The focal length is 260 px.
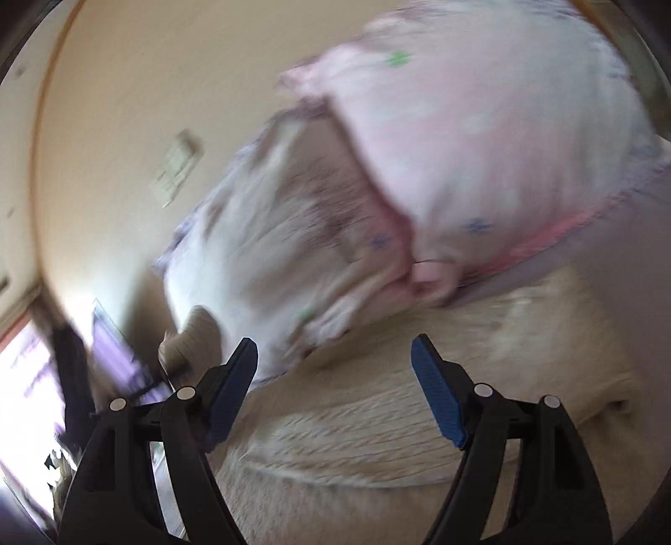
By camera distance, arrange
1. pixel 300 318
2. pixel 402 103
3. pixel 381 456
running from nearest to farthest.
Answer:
pixel 381 456 → pixel 402 103 → pixel 300 318

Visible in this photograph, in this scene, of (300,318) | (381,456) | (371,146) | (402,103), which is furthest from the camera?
(300,318)

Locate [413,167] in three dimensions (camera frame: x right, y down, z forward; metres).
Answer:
(0.087, -0.115, 0.253)

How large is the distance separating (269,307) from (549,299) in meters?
0.329

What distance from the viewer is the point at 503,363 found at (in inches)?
6.38

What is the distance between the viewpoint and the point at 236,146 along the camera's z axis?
446mm

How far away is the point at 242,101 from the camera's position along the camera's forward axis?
394 millimetres

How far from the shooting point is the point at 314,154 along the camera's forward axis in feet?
0.961

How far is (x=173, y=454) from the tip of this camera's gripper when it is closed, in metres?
0.097

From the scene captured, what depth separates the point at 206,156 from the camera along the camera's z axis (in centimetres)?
46.5

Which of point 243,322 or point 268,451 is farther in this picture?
point 243,322

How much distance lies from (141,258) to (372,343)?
0.763 metres

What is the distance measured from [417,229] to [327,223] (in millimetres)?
109

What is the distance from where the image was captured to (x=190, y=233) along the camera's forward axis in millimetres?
370

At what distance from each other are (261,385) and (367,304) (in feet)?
0.810

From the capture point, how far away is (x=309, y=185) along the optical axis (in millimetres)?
299

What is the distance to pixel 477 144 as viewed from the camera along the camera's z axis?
0.203 metres

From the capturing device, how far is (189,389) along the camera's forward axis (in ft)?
0.225

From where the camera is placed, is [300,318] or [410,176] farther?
[300,318]

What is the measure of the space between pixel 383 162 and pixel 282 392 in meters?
0.337

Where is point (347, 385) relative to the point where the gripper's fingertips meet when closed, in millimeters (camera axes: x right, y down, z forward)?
(15, 90, 148)

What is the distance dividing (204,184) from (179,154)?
4.10 inches

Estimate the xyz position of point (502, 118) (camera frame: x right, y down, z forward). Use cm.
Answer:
(16.5, -15.3, 17.7)

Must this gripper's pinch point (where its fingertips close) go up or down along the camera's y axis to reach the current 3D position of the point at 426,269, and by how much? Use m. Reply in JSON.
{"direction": "up", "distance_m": 0.043}

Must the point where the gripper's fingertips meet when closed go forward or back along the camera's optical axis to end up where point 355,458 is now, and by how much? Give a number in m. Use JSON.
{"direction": "forward", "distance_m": 0.062}

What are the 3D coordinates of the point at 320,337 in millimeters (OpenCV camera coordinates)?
(-18, 87, 346)
